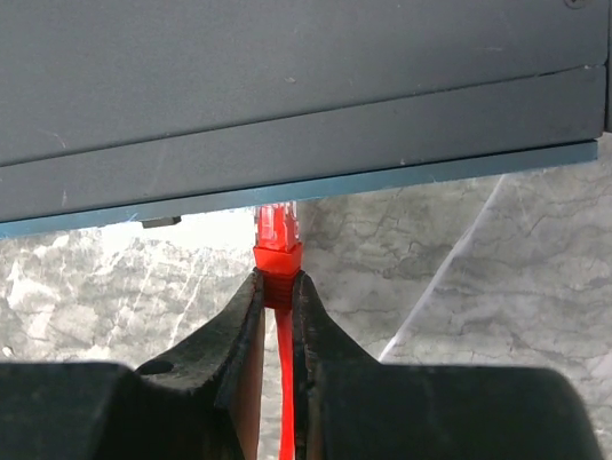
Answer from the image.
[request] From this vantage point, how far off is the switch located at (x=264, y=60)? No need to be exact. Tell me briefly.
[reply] Depth: 4 inches.
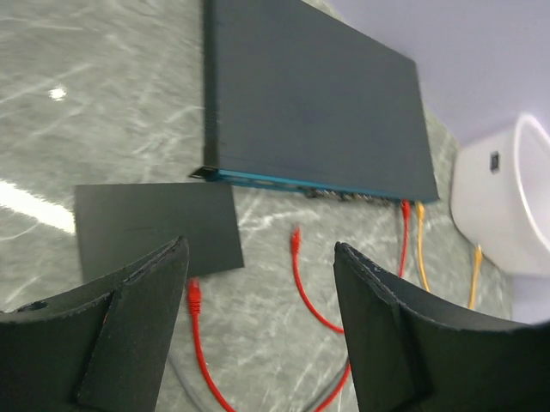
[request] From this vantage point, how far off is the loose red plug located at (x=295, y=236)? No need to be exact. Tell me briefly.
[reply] Depth: 18 inches.
